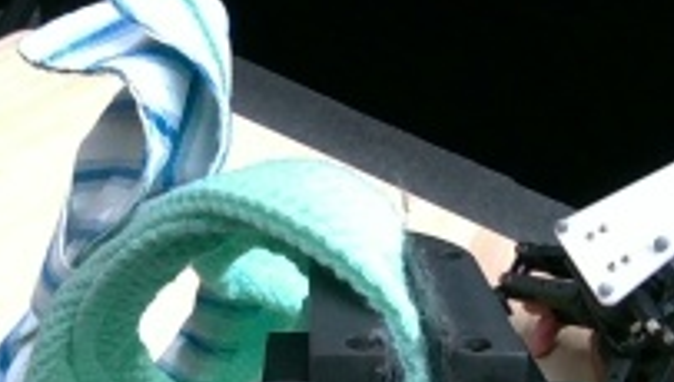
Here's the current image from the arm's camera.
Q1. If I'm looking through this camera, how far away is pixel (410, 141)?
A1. Its depth is about 1.72 m.

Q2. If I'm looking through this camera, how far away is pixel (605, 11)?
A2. Its depth is about 1.23 m.

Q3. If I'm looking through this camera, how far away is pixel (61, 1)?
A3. Its depth is about 1.63 m.

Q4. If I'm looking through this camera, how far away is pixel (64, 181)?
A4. Its depth is about 0.48 m.

